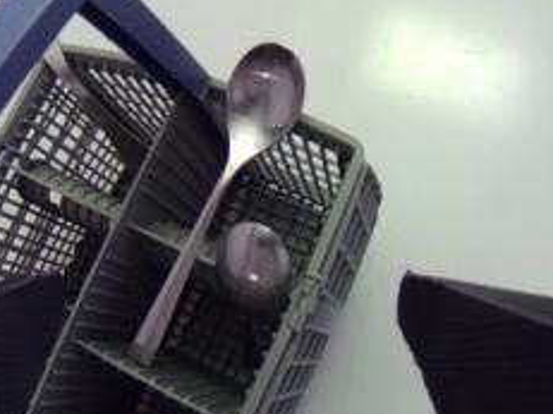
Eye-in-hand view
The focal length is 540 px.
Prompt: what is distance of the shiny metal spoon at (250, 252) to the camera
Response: It's 18.0 cm away.

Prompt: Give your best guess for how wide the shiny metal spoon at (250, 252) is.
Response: Around 2.5 cm, I'd say.

